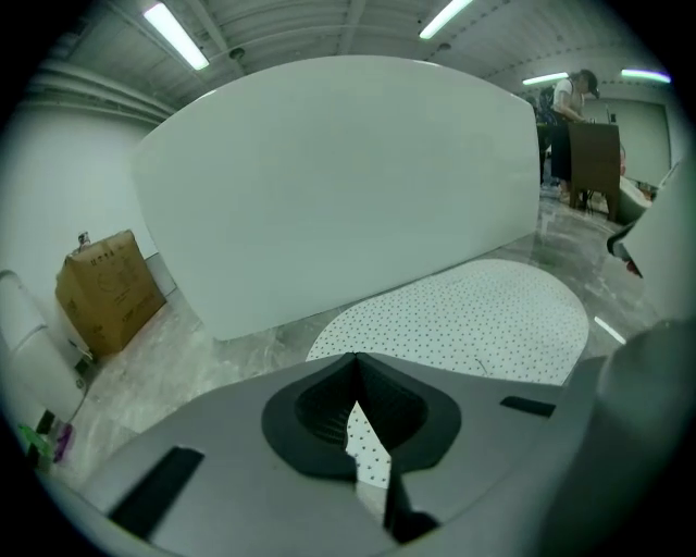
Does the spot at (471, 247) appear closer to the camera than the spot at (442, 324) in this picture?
No
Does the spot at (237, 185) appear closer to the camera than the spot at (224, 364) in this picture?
Yes
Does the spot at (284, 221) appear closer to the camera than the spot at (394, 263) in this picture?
Yes
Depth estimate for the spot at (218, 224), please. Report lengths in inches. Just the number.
11.0
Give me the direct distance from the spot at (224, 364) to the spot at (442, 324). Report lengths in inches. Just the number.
18.9
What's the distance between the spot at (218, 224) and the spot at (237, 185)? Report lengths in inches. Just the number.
3.6
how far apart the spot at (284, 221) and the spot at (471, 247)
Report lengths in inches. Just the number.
21.1
